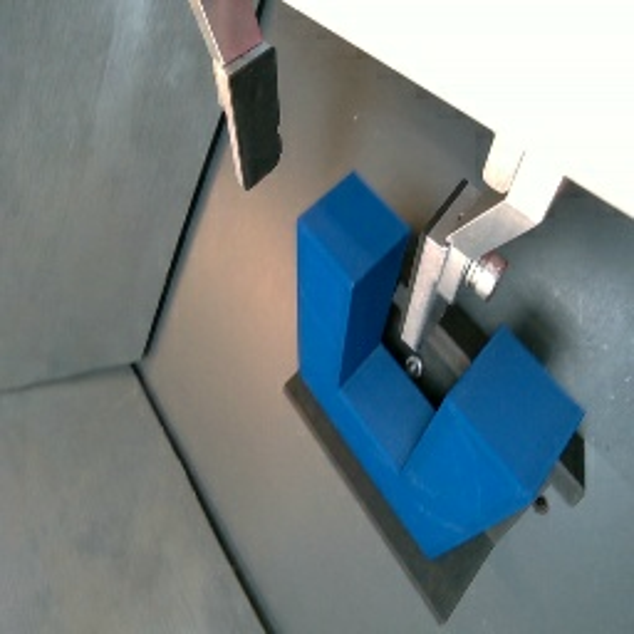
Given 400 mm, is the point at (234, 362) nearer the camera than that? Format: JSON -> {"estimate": true}
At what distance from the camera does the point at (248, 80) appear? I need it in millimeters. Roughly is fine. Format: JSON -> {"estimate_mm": 130}
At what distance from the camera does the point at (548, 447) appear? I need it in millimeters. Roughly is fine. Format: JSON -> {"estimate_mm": 109}
